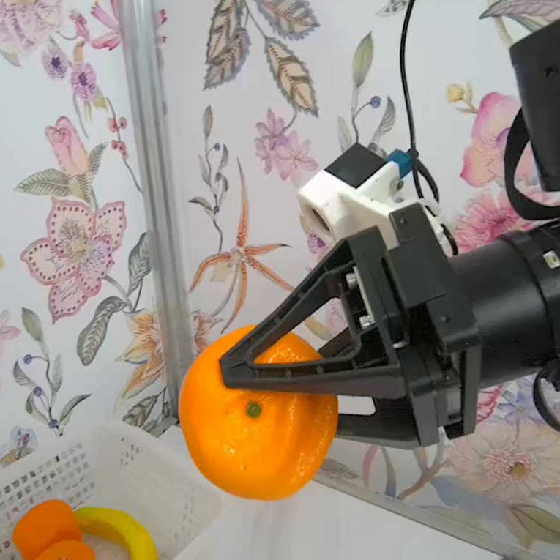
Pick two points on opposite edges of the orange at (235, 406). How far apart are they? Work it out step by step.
Real size ≈ 7.1 cm
Edges: (190, 368), (315, 474)
Size in pixels = sqrt((315 - 190)^2 + (474 - 368)^2) = 164 px
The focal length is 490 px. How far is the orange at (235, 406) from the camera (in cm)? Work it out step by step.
Distance from the camera = focal length * real size / size in pixels = 490 * 7.1 / 164 = 21.2 cm
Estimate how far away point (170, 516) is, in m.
0.582
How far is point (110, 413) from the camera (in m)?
0.779
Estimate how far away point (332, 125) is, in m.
0.588
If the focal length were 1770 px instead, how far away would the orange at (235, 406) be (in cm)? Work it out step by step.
Distance from the camera = focal length * real size / size in pixels = 1770 * 7.1 / 164 = 76.6 cm
